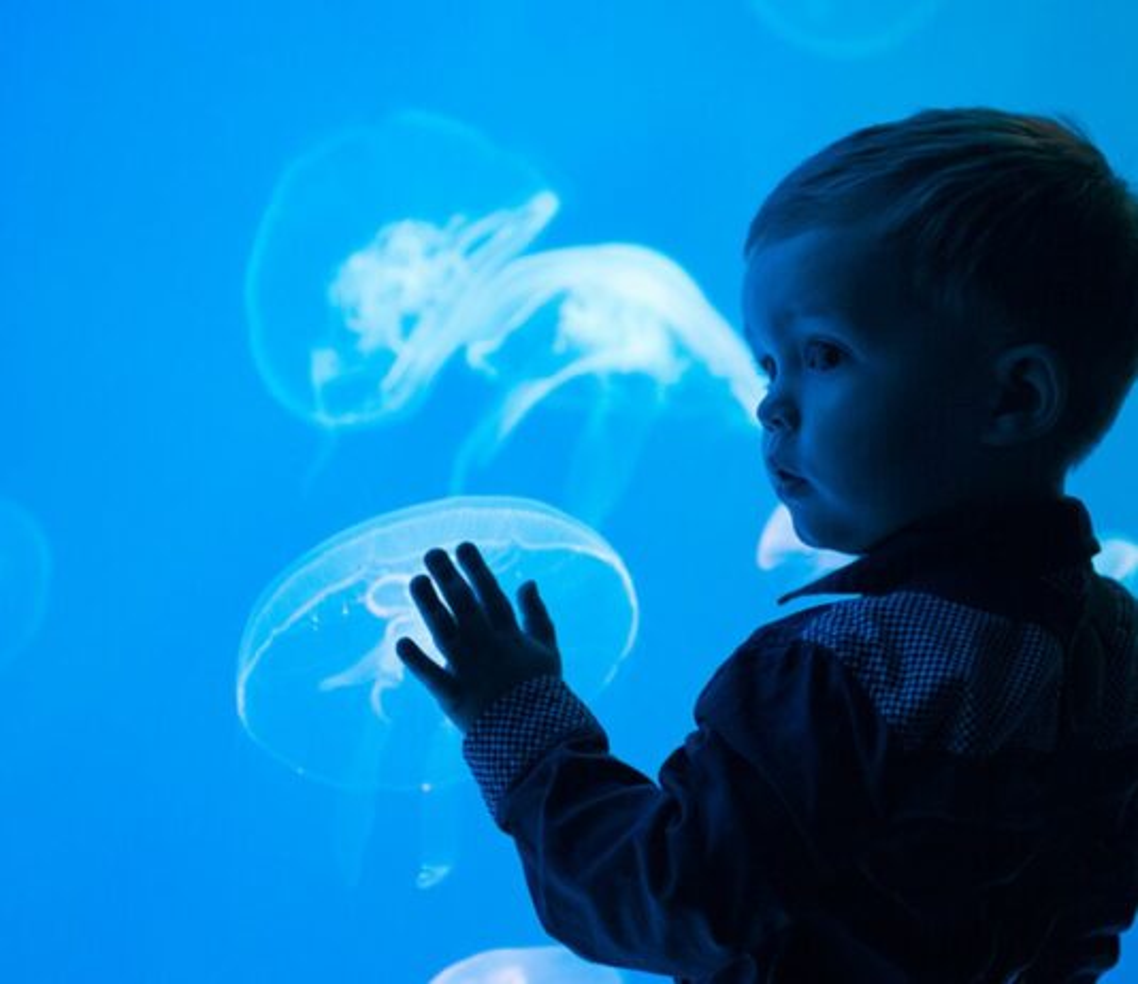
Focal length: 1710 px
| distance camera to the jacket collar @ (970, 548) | 73.7 centimeters |
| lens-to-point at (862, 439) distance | 76.4 centimeters |
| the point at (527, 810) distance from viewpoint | 74.8 centimeters |
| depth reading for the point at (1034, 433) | 75.1 centimeters |
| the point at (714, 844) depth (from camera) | 67.9 centimeters |
